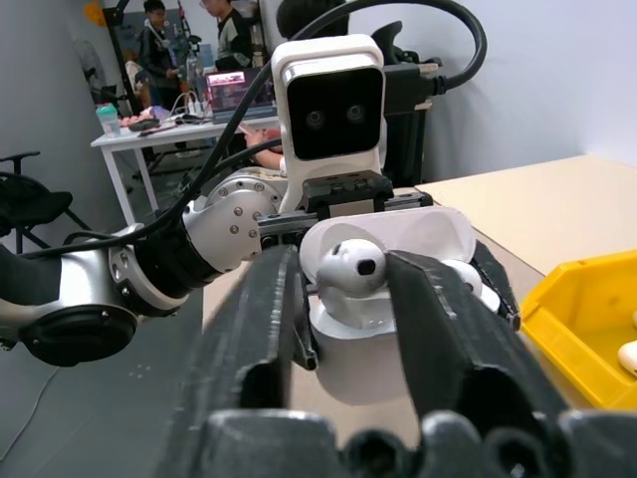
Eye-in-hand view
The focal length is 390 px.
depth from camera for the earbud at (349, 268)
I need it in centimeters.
10.3 cm
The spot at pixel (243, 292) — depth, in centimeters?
7.2 cm
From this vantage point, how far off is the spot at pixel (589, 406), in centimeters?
27.7 cm
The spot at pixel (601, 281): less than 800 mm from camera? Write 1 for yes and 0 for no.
1
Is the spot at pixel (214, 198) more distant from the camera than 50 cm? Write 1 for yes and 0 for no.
0
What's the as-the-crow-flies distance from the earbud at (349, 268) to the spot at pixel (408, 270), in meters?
0.022 m
